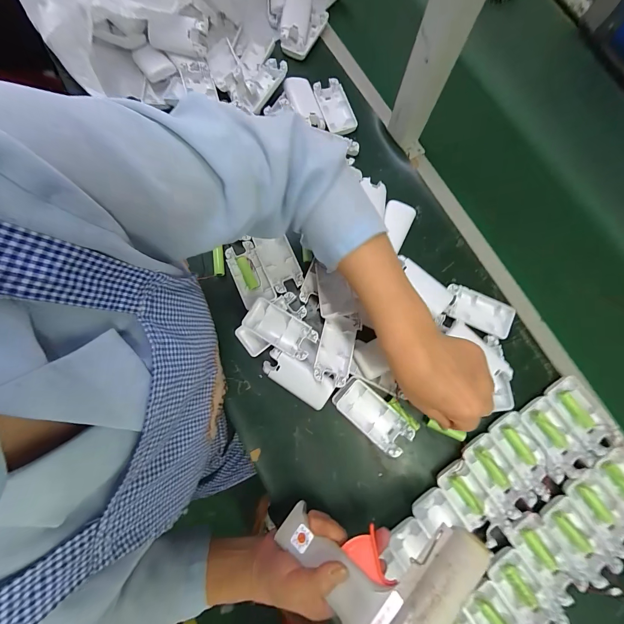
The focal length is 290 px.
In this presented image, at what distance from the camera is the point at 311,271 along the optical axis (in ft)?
1.328

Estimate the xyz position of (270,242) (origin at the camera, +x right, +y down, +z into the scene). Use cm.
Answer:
(-5.9, -10.0, 42.3)

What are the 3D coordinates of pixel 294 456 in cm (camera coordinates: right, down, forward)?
(-2.2, 18.6, 37.5)

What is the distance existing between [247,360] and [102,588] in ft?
0.785

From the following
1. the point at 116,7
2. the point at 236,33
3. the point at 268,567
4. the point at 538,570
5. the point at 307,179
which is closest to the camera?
the point at 307,179

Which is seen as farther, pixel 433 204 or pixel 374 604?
pixel 433 204

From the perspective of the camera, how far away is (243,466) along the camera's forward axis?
46.9 cm

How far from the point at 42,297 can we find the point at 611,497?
0.596 metres

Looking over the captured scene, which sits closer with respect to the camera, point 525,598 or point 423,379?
point 423,379

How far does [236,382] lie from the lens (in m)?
0.394

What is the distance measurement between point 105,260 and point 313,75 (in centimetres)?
46.4

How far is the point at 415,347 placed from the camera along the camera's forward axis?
26.6 centimetres

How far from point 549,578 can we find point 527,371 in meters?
0.242

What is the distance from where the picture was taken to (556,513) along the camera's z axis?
1.161 ft

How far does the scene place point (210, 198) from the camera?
21.5 cm

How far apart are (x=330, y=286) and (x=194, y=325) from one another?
184 mm

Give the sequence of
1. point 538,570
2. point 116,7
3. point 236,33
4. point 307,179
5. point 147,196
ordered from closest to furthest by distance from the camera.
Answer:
1. point 147,196
2. point 307,179
3. point 538,570
4. point 116,7
5. point 236,33

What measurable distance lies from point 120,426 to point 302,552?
239 millimetres

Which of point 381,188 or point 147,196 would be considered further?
point 381,188

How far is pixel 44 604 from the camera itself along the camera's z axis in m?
0.174

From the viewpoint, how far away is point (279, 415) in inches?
15.19

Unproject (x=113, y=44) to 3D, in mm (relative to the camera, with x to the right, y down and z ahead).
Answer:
(-316, -425, 464)

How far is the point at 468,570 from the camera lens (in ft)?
0.898
